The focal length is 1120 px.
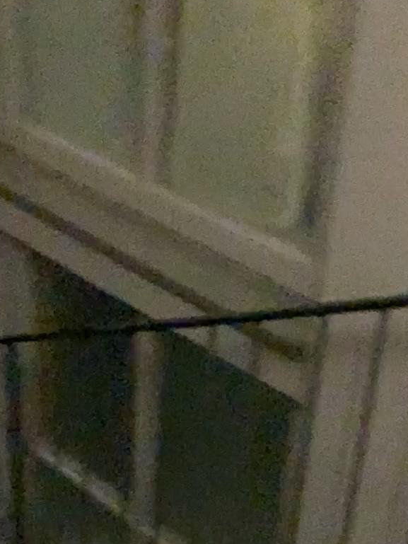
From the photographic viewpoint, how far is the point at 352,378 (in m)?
2.49

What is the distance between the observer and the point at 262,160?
2818 millimetres

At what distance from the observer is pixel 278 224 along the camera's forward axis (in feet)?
9.21

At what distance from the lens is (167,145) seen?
3074 millimetres

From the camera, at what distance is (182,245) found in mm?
3044

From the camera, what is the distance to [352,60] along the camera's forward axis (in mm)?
2217

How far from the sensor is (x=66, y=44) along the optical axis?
321 centimetres

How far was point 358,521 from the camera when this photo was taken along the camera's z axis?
8.44ft
